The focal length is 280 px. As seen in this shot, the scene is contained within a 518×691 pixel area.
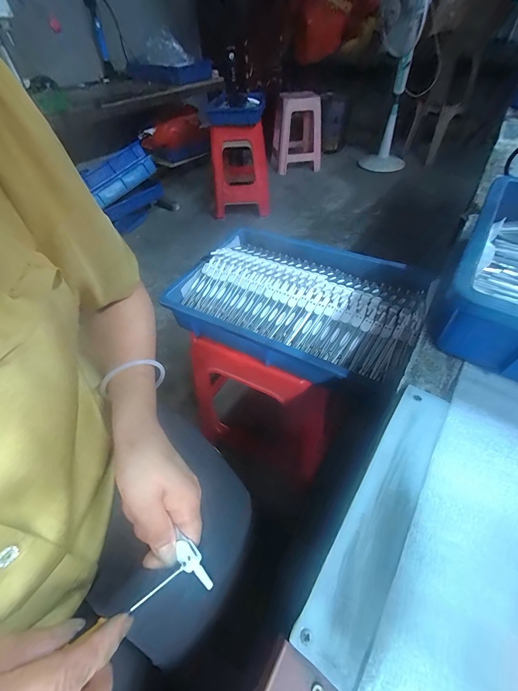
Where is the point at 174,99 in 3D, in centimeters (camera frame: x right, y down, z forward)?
(-46.5, -135.9, 156.0)

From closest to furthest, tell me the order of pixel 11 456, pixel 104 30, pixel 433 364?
pixel 11 456, pixel 433 364, pixel 104 30

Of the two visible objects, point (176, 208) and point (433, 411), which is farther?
point (176, 208)

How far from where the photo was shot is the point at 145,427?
0.847 feet

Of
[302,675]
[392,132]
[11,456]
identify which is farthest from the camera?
[392,132]

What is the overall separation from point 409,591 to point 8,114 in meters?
0.365

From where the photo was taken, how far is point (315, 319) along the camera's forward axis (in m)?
0.464

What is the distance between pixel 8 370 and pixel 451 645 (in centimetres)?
29.6

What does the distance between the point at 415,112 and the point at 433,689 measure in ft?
7.519

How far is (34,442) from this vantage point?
19.0cm

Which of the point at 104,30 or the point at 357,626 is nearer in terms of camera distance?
the point at 357,626

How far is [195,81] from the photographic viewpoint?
1.435 metres

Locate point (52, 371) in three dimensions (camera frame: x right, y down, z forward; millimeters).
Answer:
(-148, 18, 203)

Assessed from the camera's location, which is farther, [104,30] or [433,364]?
[104,30]

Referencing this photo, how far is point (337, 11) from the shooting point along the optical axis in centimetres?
174.3

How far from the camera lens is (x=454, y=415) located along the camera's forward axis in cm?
22.9

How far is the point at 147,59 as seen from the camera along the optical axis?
1.433 meters

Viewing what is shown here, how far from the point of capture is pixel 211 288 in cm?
53.3

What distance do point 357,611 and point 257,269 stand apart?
18.79 inches

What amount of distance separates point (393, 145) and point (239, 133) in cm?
112.7

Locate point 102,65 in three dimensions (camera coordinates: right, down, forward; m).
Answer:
(-0.819, -1.468, 1.483)

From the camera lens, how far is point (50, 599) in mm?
219

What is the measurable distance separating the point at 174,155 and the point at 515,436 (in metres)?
2.064
